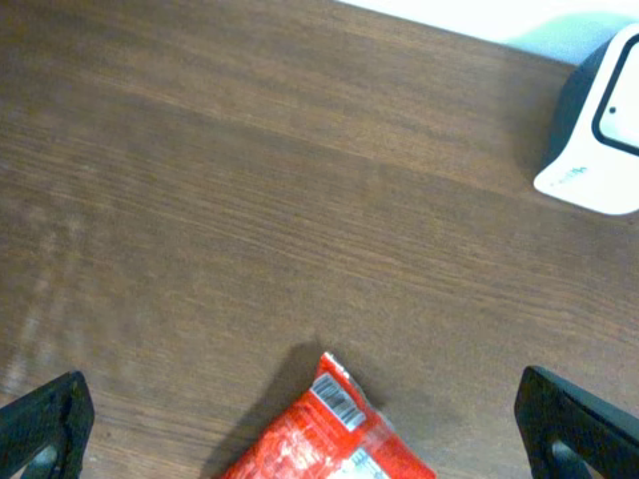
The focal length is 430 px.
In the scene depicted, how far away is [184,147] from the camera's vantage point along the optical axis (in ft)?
1.242

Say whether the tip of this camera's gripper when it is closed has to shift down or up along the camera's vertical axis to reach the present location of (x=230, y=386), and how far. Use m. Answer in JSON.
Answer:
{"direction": "down", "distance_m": 0.083}

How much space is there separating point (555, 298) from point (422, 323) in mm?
120

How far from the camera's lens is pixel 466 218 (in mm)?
385

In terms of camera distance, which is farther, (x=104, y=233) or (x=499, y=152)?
(x=499, y=152)

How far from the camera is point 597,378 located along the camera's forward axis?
36.6cm

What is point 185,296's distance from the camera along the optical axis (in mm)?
353

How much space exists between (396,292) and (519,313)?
0.108 metres

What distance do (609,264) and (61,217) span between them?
0.477 metres

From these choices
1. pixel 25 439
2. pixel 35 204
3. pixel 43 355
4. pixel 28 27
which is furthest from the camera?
pixel 28 27

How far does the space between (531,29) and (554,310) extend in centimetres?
25.5

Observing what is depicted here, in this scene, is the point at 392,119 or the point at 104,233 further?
the point at 392,119

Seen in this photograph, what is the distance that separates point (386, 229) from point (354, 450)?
0.583ft

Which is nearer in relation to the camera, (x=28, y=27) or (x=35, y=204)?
(x=35, y=204)

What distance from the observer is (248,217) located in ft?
1.215

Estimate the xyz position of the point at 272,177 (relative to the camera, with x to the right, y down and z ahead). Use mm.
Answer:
(-42, -54, 379)

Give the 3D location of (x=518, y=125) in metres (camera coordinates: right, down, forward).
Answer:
(0.186, -0.106, 0.407)

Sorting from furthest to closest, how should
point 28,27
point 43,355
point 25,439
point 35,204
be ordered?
point 28,27 → point 35,204 → point 43,355 → point 25,439

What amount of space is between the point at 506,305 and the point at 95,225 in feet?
1.168

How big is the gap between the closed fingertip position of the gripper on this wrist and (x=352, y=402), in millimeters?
238

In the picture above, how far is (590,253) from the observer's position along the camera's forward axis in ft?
1.271

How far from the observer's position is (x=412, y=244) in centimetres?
37.6

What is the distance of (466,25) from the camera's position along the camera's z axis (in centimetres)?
41.4

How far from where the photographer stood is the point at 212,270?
0.359 m

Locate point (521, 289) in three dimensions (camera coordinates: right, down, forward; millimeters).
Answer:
(174, 43, 376)

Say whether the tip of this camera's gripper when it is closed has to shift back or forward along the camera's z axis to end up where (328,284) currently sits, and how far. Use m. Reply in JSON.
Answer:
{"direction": "forward", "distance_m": 0.269}

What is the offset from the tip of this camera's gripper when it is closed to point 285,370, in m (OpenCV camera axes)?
(-0.024, 0.072, 0.252)
